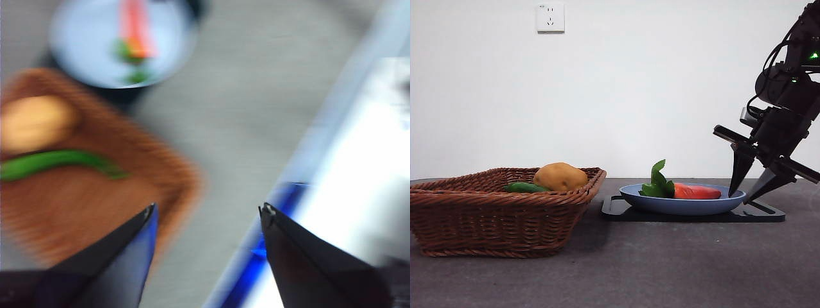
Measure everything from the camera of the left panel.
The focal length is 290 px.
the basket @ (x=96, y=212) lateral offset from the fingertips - Left: 6.0 inches.
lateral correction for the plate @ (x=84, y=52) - Left: 7.9 inches.
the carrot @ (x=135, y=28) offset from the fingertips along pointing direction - 16.2 inches.
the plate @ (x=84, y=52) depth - 18.3 inches.
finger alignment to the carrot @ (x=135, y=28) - Left: 4.8 inches and up: 3.8 inches.
